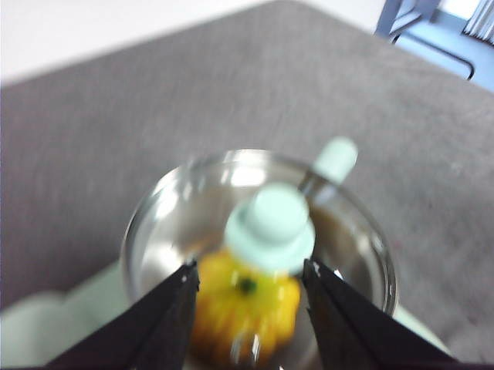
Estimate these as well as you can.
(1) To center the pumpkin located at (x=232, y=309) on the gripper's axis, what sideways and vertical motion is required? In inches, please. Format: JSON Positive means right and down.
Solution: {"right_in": -0.5, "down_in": 2.7}
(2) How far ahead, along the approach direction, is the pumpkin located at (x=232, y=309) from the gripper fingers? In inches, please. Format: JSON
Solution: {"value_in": 2.4}
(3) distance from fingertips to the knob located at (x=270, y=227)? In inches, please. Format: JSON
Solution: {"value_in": 1.9}
